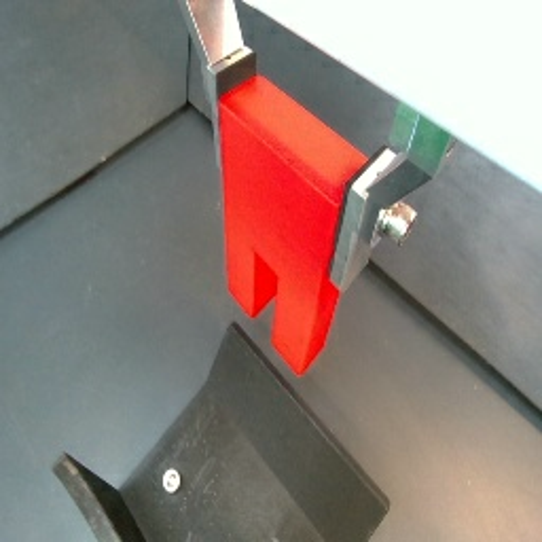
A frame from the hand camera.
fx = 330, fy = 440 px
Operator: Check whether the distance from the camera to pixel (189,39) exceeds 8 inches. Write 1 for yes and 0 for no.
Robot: 1
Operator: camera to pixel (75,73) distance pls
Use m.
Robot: 0.307
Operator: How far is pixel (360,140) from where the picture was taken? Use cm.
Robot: 27.7
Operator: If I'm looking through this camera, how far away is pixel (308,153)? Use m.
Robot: 0.125
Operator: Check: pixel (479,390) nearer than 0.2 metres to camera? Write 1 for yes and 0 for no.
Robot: 0
